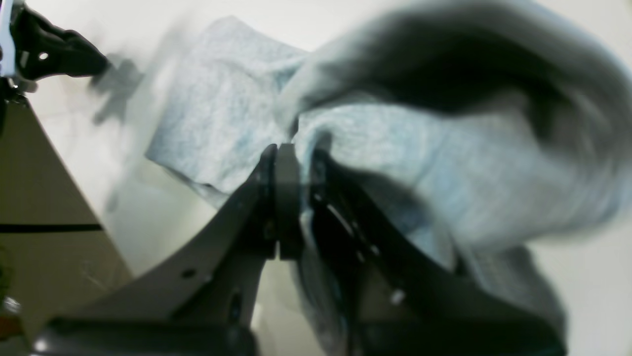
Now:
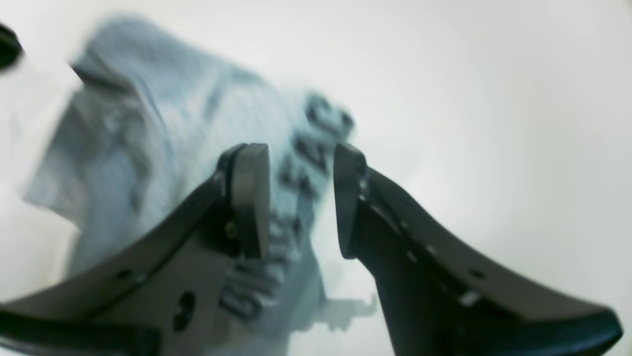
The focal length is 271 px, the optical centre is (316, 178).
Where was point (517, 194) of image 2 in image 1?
out of view
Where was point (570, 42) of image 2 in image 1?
out of view
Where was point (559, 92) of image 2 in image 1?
out of view
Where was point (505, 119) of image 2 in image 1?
out of view
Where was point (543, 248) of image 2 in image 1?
out of view
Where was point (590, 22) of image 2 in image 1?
out of view
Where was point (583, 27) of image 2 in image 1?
out of view
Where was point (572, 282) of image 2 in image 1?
out of view
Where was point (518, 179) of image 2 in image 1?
out of view
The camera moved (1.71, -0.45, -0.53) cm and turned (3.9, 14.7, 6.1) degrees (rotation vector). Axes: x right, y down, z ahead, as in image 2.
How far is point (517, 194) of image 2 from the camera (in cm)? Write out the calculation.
In image 1: out of view, so can't triangulate
Estimated depth ≈ 23.4 cm
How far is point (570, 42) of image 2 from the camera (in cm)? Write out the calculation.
In image 1: out of view, so can't triangulate
Estimated depth ≈ 24.7 cm
